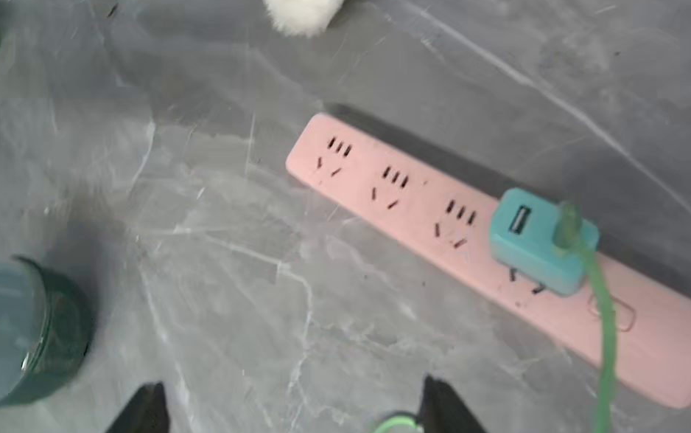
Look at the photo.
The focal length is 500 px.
Input: Is pixel [54, 18] more than 30 cm from where the picture was taken?
A) Yes
B) No
Output: A
Input: whether pixel [76, 243] is farther from the viewer than pixel [68, 46]
A) No
B) Yes
Output: A
Input: Quick one: pixel [212, 305] or pixel [164, 40], which is farther out from the camera?
A) pixel [212, 305]
B) pixel [164, 40]
Output: B
Input: How distant is pixel [76, 243] from pixel [212, 305]?
A) 14.5 cm
B) 42.9 cm
C) 73.8 cm
D) 24.9 cm
Output: A
Input: Pixel [573, 344] vs pixel [40, 167], which is nearer the lens?
A) pixel [573, 344]
B) pixel [40, 167]
Output: A
Input: what's the real distance pixel [164, 40] to pixel [573, 344]
A) 143.4 cm
B) 74.1 cm
C) 38.3 cm
Output: C
